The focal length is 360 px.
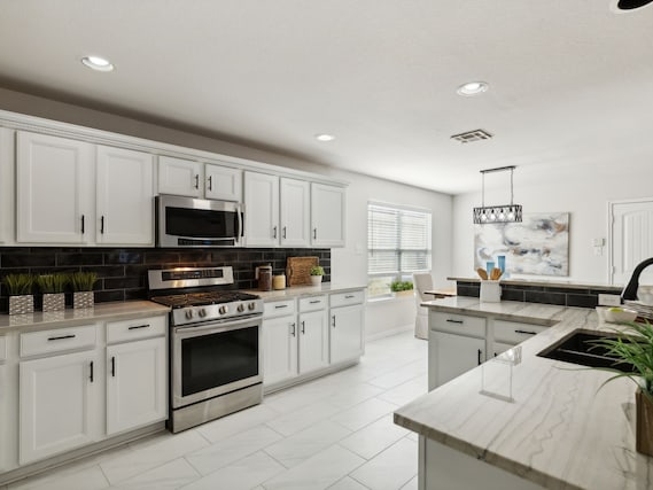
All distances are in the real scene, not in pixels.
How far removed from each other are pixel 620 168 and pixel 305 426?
198 inches

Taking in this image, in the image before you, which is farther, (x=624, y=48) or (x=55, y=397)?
(x=55, y=397)

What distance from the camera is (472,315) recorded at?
255cm

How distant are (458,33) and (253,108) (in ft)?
5.29

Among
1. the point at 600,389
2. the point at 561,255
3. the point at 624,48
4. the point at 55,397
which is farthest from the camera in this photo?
the point at 561,255

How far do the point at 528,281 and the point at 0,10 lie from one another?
3.66 m

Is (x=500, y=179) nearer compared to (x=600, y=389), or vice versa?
(x=600, y=389)

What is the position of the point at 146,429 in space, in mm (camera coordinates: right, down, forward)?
(-1318, 1357, 2704)

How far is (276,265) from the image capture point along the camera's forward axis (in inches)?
163

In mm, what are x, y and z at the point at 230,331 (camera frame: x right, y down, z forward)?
(-792, 712, 3018)

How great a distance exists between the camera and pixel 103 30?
6.03ft

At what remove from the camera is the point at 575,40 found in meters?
1.80

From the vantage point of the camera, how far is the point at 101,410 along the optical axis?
8.04 feet

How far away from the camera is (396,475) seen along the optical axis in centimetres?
219

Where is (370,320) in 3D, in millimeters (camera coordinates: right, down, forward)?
(640, 1102, 5229)

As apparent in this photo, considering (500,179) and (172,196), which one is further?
(500,179)

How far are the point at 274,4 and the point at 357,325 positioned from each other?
333cm

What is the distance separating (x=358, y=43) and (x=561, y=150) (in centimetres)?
312

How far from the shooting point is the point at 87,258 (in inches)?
114

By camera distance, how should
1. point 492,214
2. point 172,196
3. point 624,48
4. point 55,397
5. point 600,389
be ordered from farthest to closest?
point 492,214 → point 172,196 → point 55,397 → point 624,48 → point 600,389

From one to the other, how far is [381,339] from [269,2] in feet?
15.2

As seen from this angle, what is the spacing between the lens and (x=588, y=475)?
0.72m

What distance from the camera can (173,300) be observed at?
9.88 feet
